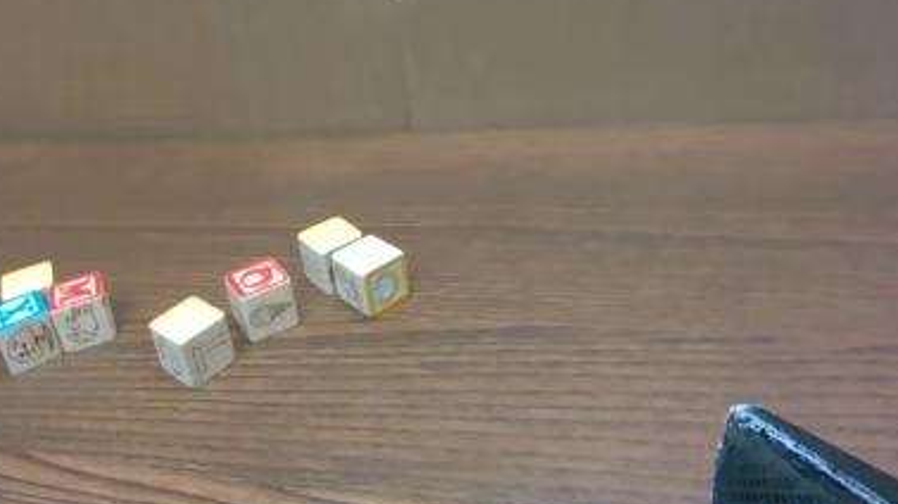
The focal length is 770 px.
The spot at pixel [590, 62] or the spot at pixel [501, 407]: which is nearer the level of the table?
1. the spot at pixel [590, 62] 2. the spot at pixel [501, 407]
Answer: 2. the spot at pixel [501, 407]
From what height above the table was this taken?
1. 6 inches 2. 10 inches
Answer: 2. 10 inches
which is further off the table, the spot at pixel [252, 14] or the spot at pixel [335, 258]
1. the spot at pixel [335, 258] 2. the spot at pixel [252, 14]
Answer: 2. the spot at pixel [252, 14]
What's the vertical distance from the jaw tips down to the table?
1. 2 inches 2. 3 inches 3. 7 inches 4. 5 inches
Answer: 3. 7 inches
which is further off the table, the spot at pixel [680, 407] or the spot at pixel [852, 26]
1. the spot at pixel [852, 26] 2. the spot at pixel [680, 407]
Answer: 1. the spot at pixel [852, 26]
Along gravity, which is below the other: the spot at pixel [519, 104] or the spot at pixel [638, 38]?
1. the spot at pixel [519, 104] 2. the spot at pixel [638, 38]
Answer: 1. the spot at pixel [519, 104]
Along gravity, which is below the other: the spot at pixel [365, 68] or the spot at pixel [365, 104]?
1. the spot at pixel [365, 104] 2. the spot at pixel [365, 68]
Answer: 1. the spot at pixel [365, 104]
